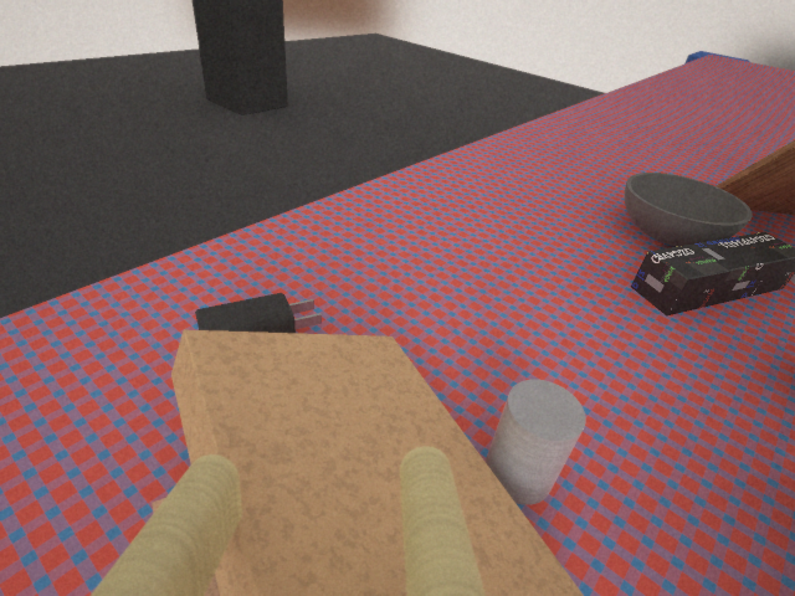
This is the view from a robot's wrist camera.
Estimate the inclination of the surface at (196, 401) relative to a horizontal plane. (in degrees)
around 67 degrees

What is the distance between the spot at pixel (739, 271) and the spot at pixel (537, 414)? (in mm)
around 217 mm

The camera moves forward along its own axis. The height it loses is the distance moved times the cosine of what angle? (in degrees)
around 52 degrees

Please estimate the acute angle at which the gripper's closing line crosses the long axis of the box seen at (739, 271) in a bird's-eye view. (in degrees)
around 19 degrees

